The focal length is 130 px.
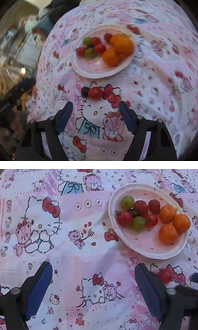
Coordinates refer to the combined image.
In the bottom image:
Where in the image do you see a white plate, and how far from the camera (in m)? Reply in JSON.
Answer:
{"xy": [137, 246], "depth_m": 0.252}

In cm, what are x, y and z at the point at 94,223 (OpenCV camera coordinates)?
(-0.9, -5.2, 25.8)

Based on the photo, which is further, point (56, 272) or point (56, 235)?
point (56, 235)

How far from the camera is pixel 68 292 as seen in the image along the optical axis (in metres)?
0.202

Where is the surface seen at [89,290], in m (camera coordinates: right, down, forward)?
(-0.015, 0.067, 0.207)

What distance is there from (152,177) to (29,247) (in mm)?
376

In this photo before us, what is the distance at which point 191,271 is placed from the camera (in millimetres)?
239

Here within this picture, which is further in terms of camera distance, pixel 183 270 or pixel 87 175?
pixel 87 175

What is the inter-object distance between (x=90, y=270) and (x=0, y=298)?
158 mm

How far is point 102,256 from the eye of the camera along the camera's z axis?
227mm

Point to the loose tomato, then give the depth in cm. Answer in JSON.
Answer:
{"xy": [166, 275], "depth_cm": 22.3}

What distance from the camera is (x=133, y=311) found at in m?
0.201

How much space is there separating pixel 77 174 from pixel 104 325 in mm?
340

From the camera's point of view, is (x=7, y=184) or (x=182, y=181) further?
(x=182, y=181)

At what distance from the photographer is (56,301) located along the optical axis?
0.197m

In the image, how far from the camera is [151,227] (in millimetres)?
282

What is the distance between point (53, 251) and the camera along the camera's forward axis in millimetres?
216

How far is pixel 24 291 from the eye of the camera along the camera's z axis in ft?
0.239

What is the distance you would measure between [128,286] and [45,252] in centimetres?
15.4
